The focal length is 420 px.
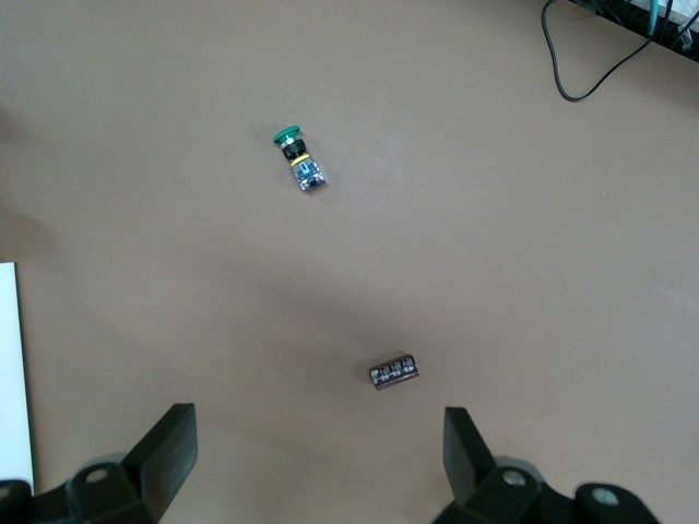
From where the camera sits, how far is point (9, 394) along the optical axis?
55.7cm

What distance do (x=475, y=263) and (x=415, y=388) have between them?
191mm

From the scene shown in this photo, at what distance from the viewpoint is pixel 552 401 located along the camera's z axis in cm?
59.0

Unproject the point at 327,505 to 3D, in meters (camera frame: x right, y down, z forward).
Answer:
(-0.036, 0.350, 0.605)

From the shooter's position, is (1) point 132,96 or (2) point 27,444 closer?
(1) point 132,96

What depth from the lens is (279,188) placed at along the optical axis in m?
0.56

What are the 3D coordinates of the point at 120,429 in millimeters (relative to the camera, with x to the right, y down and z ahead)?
(-327, 234, 591)

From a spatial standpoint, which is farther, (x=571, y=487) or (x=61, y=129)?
(x=571, y=487)

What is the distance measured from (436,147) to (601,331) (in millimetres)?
340

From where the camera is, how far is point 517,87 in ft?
1.78

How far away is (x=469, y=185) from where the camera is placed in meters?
0.56

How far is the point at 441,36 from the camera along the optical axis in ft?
1.76

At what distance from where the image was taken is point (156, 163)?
0.55 metres

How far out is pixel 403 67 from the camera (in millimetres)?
540

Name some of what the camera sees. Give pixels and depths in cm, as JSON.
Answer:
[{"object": "button", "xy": [297, 158], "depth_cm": 51.9}]

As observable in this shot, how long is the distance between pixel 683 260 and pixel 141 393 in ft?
2.52

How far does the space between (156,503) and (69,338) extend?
56.7 cm

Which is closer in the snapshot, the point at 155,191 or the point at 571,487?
the point at 155,191
